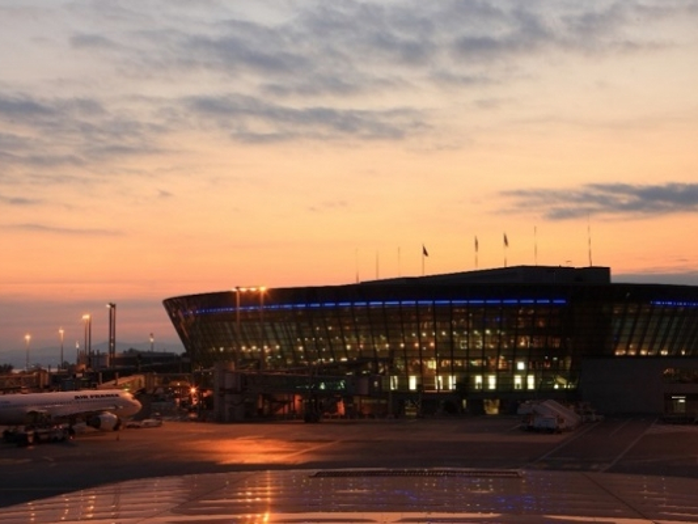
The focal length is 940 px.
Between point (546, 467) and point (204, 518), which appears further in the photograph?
point (546, 467)

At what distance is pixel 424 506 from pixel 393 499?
4.10 feet

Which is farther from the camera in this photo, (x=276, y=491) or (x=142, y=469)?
(x=142, y=469)

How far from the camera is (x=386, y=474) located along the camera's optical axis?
23.1 metres

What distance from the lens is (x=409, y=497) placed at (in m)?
17.6

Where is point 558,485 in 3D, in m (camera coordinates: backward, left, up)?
(-20.42, -4.50, -4.80)

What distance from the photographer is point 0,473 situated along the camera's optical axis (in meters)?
55.5

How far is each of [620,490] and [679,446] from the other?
6195 cm

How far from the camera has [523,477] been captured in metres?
22.2

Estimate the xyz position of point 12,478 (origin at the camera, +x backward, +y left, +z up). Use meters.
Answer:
(-52.33, 18.91, -12.18)

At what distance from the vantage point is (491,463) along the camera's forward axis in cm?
6055

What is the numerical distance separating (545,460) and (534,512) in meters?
50.4

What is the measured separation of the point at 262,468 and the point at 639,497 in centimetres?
3974

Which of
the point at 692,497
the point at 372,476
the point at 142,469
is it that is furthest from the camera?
the point at 142,469

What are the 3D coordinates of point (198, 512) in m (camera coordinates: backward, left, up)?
(-16.15, 2.59, -4.32)

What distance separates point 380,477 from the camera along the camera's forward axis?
875 inches

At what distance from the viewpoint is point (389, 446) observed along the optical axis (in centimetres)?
7491

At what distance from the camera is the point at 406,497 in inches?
692

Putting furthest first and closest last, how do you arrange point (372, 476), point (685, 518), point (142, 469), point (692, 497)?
1. point (142, 469)
2. point (372, 476)
3. point (692, 497)
4. point (685, 518)

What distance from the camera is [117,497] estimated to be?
19528 mm

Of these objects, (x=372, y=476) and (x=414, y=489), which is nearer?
(x=414, y=489)

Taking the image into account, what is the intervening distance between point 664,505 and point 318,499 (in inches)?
245

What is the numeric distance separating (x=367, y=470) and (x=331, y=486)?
169 inches
